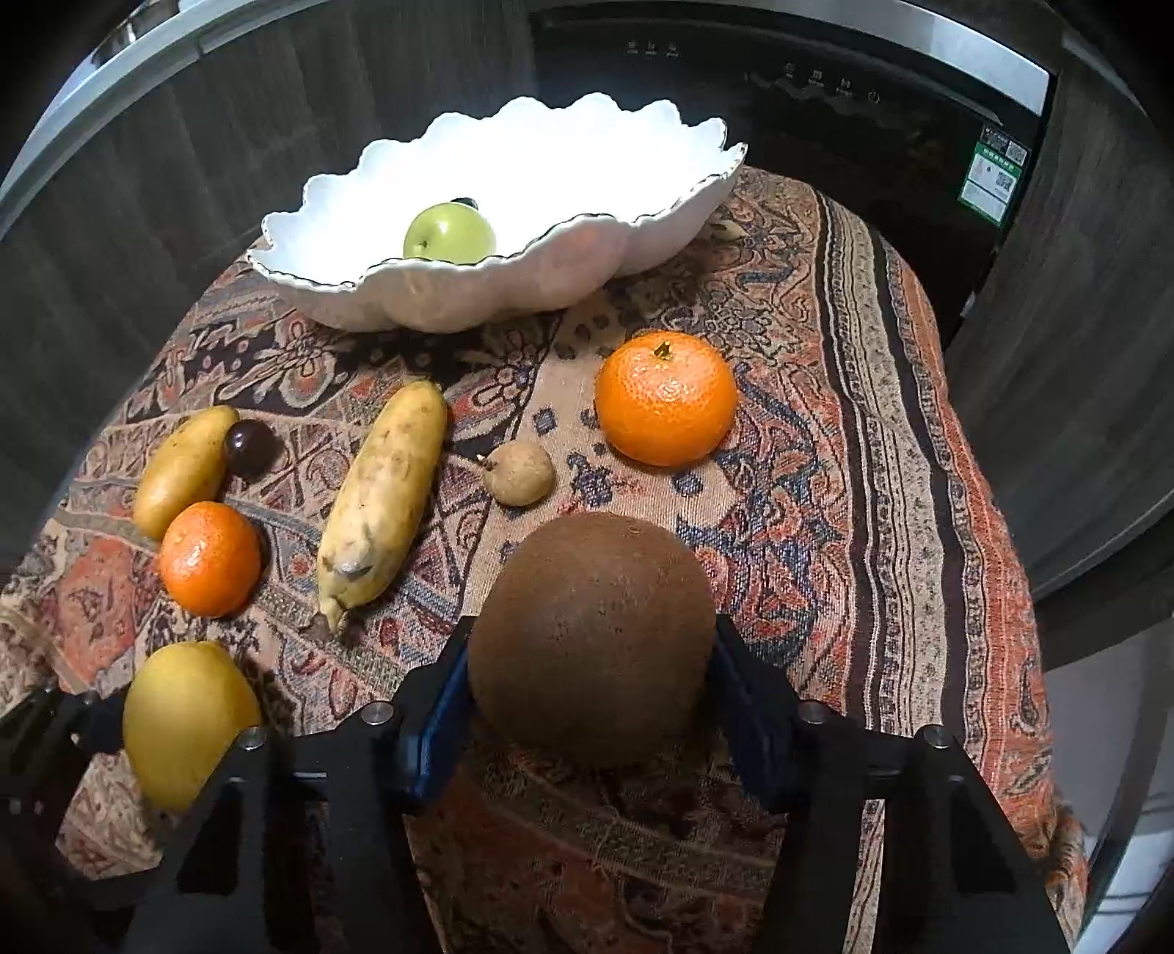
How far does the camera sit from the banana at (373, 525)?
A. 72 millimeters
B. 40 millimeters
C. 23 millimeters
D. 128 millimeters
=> D. 128 millimeters
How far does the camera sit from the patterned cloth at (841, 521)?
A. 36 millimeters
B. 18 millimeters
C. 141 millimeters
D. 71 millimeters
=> C. 141 millimeters
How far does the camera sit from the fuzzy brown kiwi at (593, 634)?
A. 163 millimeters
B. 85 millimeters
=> B. 85 millimeters
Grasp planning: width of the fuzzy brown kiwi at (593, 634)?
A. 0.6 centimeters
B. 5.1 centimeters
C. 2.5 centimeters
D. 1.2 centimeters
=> B. 5.1 centimeters
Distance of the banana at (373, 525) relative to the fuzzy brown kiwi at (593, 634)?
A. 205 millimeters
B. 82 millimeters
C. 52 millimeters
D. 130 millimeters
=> B. 82 millimeters
